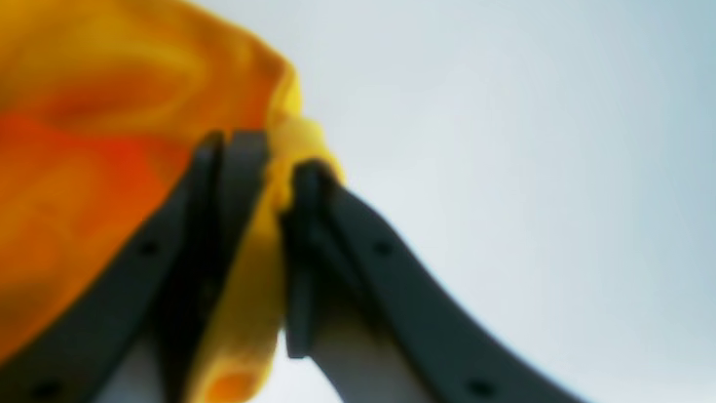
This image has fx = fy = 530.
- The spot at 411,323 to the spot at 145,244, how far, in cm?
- The distance separating the spot at 411,323 and the spot at 145,244 is roughly 4 cm.
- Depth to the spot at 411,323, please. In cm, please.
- The spot at 411,323 sits 7 cm from the camera.
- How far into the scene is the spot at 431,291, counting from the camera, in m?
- The range from the camera to the spot at 431,291 is 0.08 m.
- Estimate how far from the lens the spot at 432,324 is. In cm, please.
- In camera coordinates, the spot at 432,324 has a depth of 7 cm.
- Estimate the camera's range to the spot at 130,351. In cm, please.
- Looking through the camera, the spot at 130,351 is about 6 cm away.
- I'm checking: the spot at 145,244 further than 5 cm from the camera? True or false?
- True
